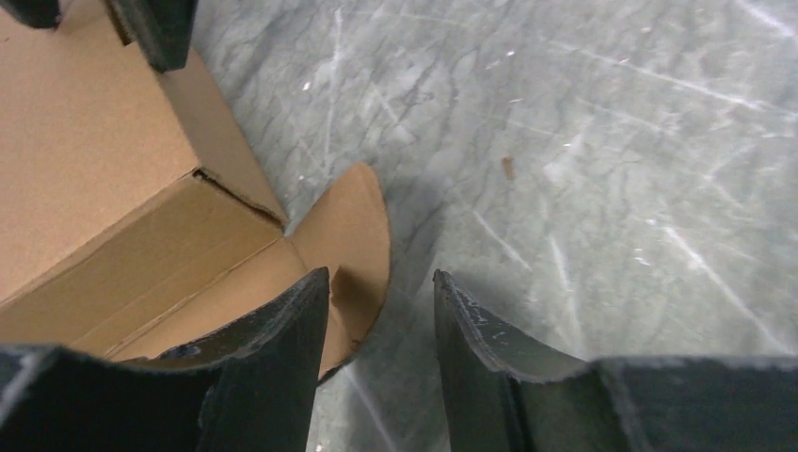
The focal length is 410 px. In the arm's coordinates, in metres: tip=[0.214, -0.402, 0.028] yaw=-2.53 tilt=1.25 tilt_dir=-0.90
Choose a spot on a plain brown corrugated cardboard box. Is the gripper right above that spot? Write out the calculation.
Plain brown corrugated cardboard box: at (148, 251)
Where the gripper would land: (381, 276)
Gap right in the picture ≈ -0.072 m
Gap up in the picture ≈ 0.003 m
Picture right, in the arm's axes = (cos(yaw), sin(yaw)) = (cos(-2.53), sin(-2.53)) = (-0.819, -0.574)
Picture up, in the arm's axes = (-sin(yaw), cos(yaw)) = (0.574, -0.819)
Move = gap right × picture right + gap up × picture up = -0.072 × (-0.819, -0.574) + 0.003 × (0.574, -0.819) = (0.061, 0.039) m
Target = tip + move = (0.214, -0.402) + (0.061, 0.039) = (0.275, -0.363) m
Length of the move = √(0.061² + 0.039²) = 0.072 m
Lined up (within 0.02 m)? 0.072 ≥ 0.02, so no
